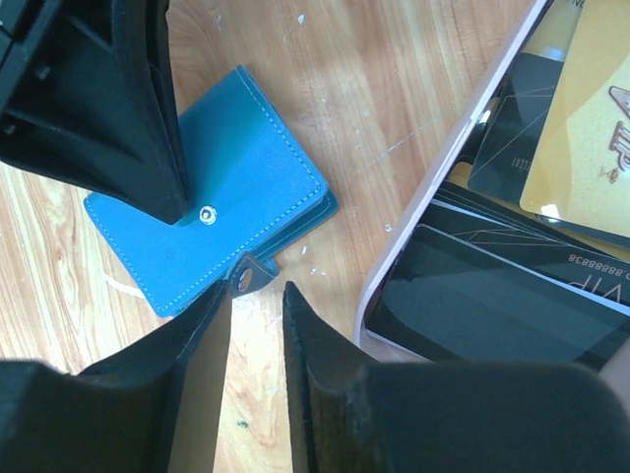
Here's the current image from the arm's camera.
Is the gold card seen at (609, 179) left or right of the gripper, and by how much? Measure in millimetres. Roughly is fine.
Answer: 127 millimeters right
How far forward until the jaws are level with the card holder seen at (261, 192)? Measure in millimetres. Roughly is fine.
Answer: 50 millimeters
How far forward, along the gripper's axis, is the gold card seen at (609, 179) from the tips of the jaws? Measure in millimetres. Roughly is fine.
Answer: 31 millimeters
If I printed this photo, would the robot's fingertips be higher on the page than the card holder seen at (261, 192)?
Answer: no
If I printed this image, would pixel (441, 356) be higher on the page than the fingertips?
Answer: no
